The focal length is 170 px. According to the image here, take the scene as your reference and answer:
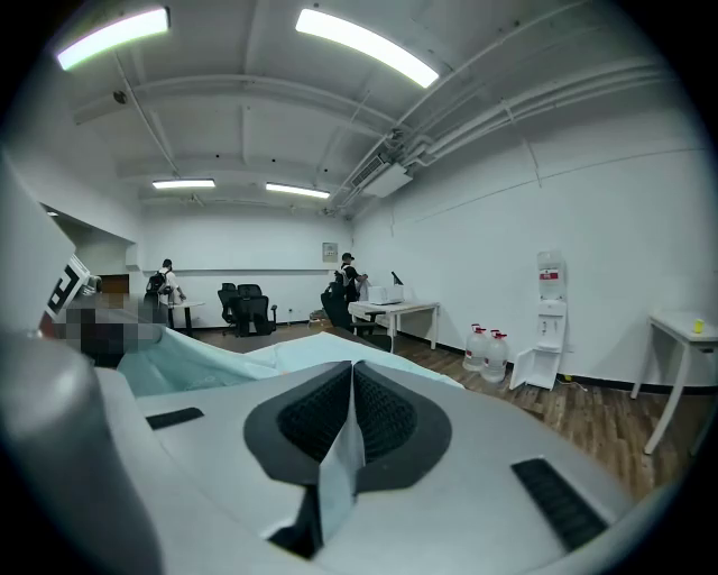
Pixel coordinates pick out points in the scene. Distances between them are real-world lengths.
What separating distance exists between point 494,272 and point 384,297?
143.6 centimetres

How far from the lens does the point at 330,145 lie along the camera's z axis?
2386 millimetres

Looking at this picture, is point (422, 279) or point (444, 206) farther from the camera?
point (422, 279)

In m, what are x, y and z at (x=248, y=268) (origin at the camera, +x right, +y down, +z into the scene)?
(-2.538, -0.317, 3.596)

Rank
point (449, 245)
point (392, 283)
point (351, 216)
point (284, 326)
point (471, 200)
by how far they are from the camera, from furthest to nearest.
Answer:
point (351, 216)
point (284, 326)
point (392, 283)
point (449, 245)
point (471, 200)

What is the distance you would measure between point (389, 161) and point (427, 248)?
4.936 feet

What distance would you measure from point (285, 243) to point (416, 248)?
307.5cm

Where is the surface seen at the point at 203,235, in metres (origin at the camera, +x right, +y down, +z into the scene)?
(-3.508, -1.085, 3.036)

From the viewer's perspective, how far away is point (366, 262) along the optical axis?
13.769ft

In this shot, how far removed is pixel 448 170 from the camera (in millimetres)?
2103

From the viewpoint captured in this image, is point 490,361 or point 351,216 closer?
point 490,361

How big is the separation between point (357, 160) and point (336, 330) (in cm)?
311.0

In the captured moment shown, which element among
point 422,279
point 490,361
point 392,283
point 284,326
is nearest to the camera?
point 490,361

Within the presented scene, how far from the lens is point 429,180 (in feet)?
7.990

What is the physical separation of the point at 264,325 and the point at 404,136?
343.0 centimetres

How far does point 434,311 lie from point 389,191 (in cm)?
230.4

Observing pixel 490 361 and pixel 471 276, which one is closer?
pixel 490 361

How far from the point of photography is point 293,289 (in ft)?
13.649

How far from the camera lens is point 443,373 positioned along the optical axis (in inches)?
66.46

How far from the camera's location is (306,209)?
4.174 m

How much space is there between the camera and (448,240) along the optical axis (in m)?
2.248

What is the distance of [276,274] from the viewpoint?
3953 mm

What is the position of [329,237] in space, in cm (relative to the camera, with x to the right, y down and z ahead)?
(-73.6, -122.9, 451.0)
